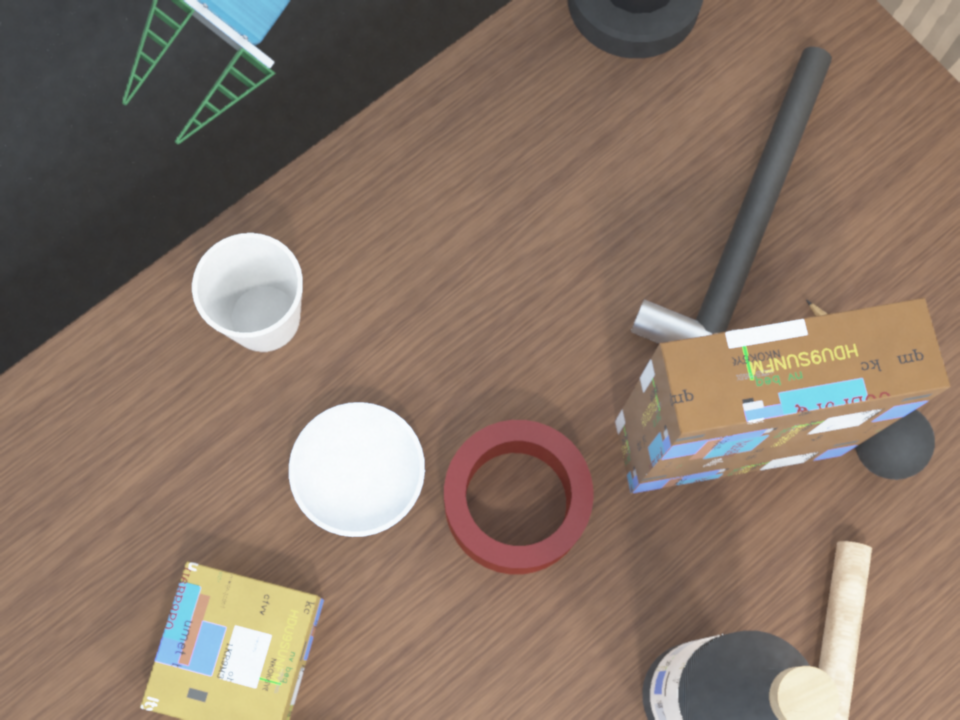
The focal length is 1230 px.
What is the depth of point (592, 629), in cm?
90.0
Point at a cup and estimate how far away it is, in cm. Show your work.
Pixel: (250, 291)
Opposite edges: (247, 234), (247, 347)
Apparent size = 347 − 234 = 113 px
Actual size ≈ 8.2 cm
Depth = focal length × actual size / apparent size = 1230 × 8.2 / 113 = 89.3 cm
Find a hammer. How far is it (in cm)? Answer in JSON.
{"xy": [748, 215], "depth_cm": 96.1}
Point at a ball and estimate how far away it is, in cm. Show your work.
Pixel: (899, 448)
Opposite edges: (869, 470), (932, 431)
Apparent size = √((932 − 869)² + (470 − 431)²) = 74 px
Actual size ≈ 5.2 cm
Depth = focal length × actual size / apparent size = 1230 × 5.2 / 74 = 86.4 cm
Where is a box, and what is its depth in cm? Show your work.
Pixel: (232, 648)
Opposite edges: (164, 633), (302, 672)
Apparent size = √((302 − 164)² + (672 − 633)²) = 143 px
Actual size ≈ 9.9 cm
Depth = focal length × actual size / apparent size = 1230 × 9.9 / 143 = 85.2 cm
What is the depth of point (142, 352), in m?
0.95
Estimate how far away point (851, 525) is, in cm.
92.3
